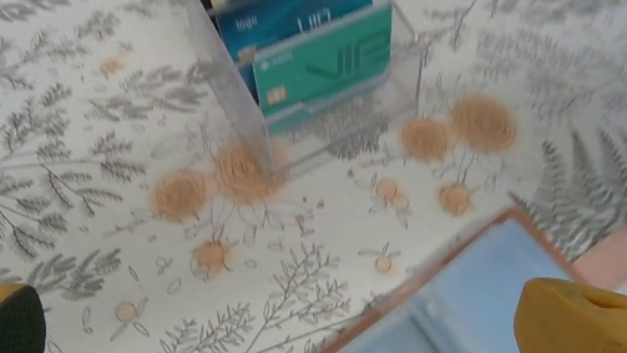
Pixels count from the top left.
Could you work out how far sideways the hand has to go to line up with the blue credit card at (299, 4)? right: 1.3 cm
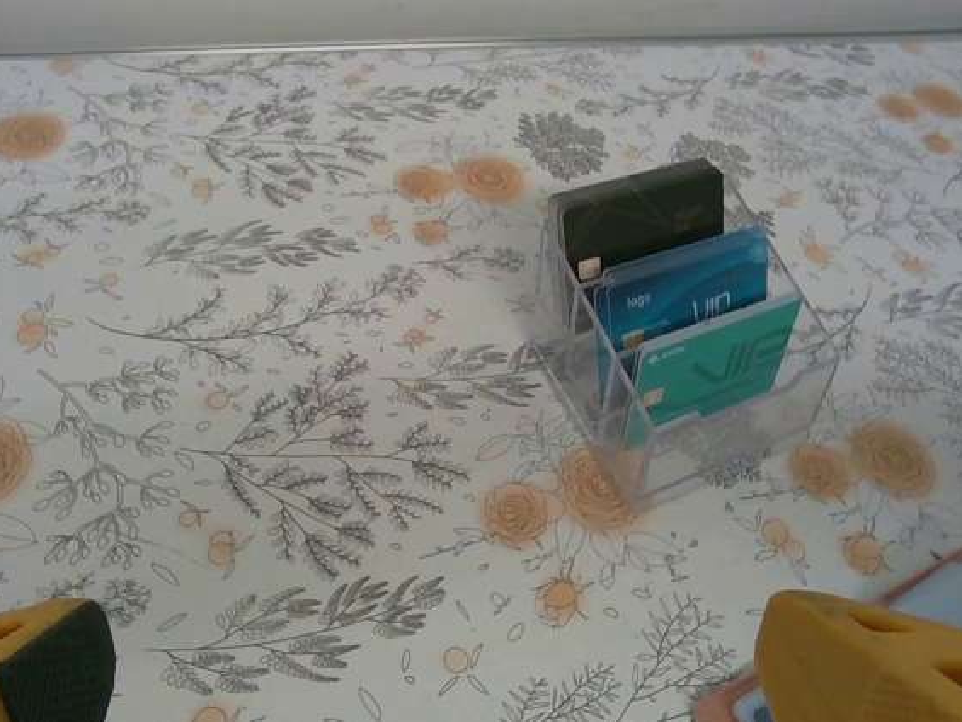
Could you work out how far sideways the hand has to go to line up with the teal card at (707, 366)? right: 12.0 cm
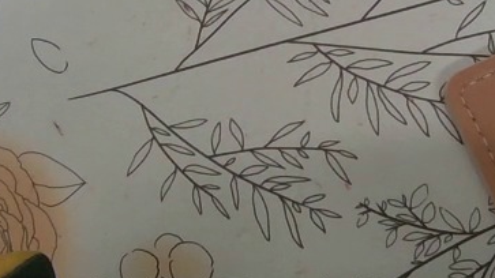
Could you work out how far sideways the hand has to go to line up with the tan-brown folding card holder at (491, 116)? right: 3.5 cm
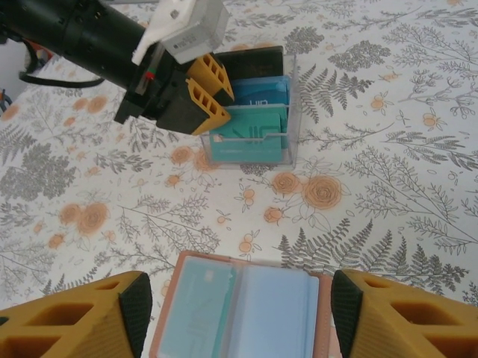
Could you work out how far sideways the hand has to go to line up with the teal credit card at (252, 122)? right: 1.4 cm
